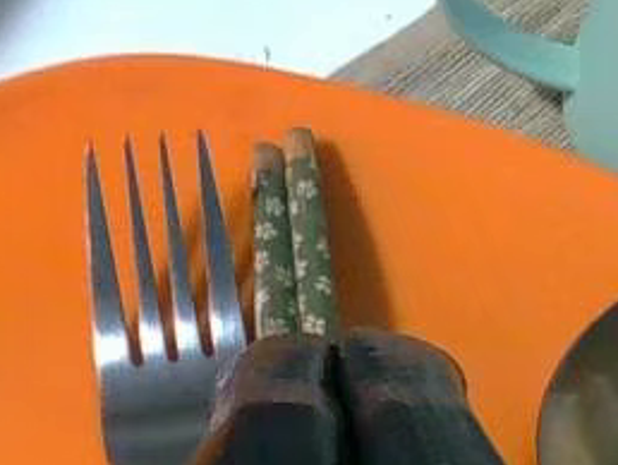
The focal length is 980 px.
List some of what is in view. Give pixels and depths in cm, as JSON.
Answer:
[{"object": "silver fork", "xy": [156, 403], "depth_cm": 14.9}, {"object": "green-patterned chopsticks", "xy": [288, 224], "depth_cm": 16.8}]

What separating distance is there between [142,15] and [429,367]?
0.162 m

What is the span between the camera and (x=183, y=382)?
15.2cm

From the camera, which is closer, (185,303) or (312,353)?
(312,353)

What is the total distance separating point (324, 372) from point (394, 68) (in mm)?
127

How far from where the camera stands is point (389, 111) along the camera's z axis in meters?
0.187

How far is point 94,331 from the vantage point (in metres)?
0.153

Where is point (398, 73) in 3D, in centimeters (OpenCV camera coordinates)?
(1.9, -3.4, 20.9)

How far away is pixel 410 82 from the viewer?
0.207 meters

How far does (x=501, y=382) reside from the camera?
15.9 cm

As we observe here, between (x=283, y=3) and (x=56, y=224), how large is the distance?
0.090m

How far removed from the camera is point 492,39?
0.194 metres

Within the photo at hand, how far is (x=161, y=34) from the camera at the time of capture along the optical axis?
226 mm

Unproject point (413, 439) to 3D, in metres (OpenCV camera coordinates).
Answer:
(0.008, 0.016, 0.075)

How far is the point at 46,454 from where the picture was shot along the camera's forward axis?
148 millimetres

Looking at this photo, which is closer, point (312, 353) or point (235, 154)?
point (312, 353)

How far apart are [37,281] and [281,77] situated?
0.203 feet
